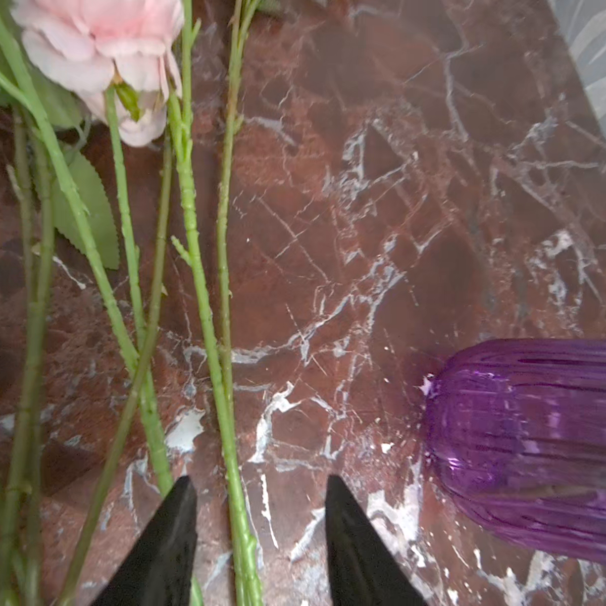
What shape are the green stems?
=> Long, thin and rod-like
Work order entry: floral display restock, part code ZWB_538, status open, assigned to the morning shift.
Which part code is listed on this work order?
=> ZWB_538
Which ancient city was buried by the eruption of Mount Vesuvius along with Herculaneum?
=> Pompeii
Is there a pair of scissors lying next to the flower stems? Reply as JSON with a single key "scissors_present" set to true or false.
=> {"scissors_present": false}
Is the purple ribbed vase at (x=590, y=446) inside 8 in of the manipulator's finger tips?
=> yes
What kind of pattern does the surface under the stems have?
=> It has a reddish-brown marble look with irregular white veins running through it.
